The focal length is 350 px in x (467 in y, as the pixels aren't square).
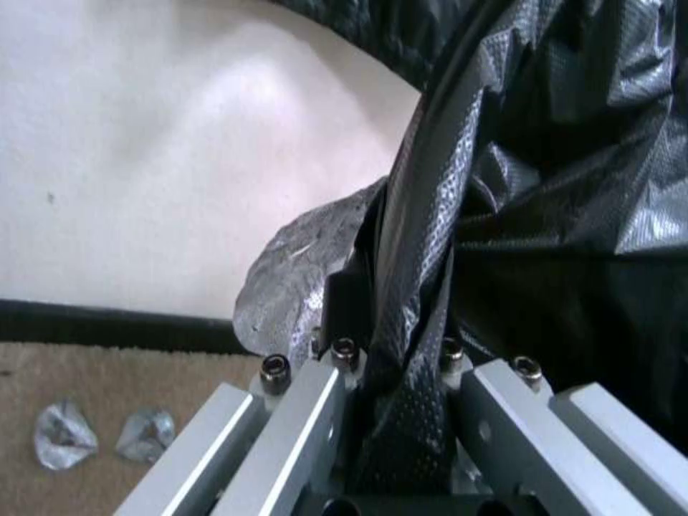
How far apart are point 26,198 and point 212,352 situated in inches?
10.20

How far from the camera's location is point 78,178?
315 millimetres

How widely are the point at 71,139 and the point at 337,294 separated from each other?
30.0 centimetres

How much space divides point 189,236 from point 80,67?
156mm

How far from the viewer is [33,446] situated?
35.6cm

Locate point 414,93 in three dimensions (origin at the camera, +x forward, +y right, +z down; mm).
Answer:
(369, 73, -133)

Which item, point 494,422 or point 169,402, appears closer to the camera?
point 494,422

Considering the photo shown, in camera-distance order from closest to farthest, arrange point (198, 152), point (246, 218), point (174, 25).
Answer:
point (174, 25) → point (198, 152) → point (246, 218)

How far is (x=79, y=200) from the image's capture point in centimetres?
32.7

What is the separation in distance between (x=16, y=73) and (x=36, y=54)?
0.020 metres

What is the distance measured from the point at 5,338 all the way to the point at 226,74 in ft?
1.119

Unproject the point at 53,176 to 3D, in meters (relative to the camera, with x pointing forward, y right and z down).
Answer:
(0.308, -0.260, -0.057)

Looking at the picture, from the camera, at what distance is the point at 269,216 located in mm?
407

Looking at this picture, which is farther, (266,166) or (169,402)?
(169,402)

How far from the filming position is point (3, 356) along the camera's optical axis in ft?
1.250

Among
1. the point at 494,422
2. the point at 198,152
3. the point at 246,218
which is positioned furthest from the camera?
the point at 246,218

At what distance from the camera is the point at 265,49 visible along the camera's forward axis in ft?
0.983

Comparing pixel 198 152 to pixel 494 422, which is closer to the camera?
pixel 494 422

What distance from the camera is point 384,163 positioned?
1.355 ft

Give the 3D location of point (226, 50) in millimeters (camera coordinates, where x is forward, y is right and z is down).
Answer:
(291, -100, -132)

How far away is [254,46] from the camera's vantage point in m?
0.296

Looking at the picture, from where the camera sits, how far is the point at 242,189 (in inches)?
14.77

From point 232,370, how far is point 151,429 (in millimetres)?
121
